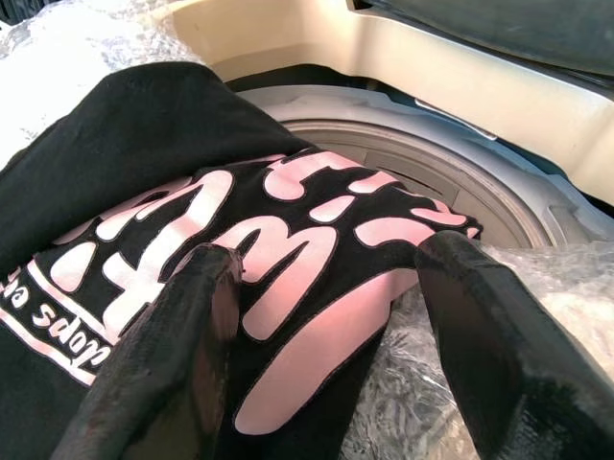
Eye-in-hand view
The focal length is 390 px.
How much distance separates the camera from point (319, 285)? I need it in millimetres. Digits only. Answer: 105
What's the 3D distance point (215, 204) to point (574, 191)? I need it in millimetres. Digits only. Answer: 363
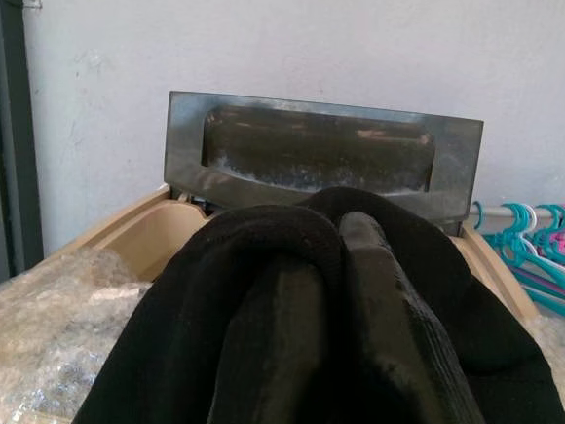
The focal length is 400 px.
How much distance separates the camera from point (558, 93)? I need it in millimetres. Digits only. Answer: 649
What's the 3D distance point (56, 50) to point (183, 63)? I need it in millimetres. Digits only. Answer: 263
